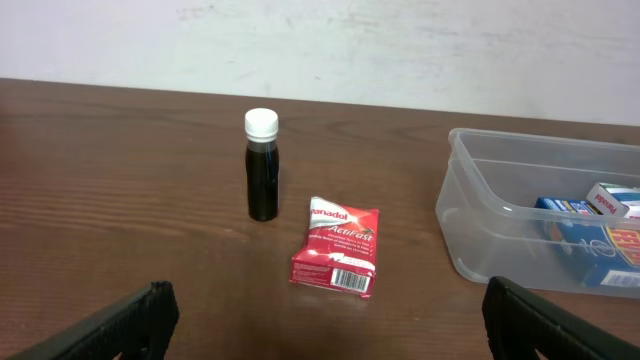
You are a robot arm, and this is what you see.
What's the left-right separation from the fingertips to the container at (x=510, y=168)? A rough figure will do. My estimate is 8 in right.
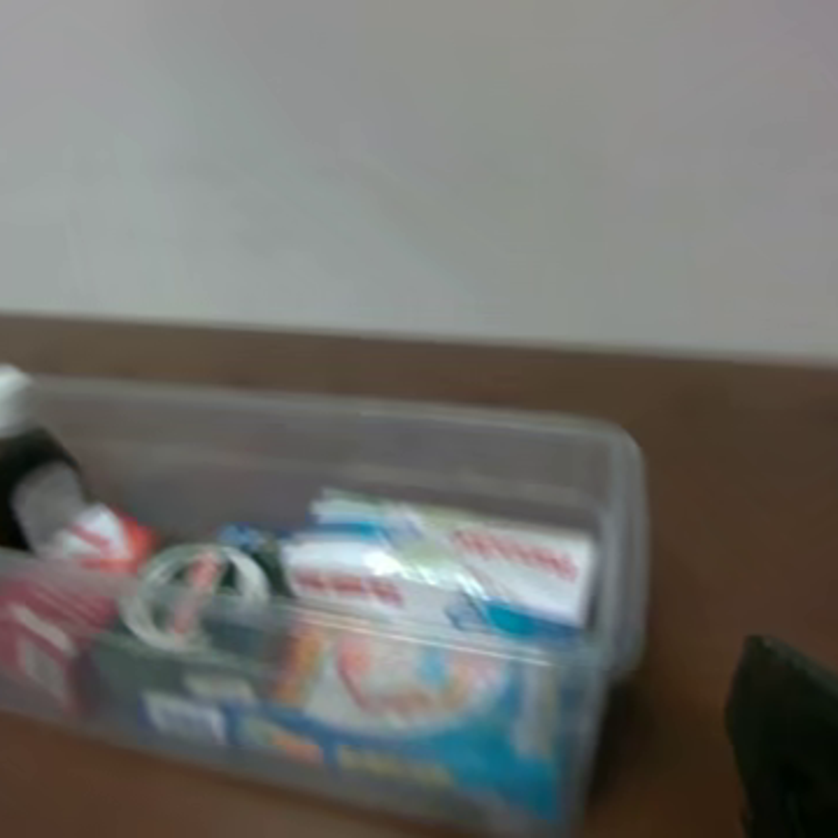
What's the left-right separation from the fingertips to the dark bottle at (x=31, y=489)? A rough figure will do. My estimate is 6 in left.
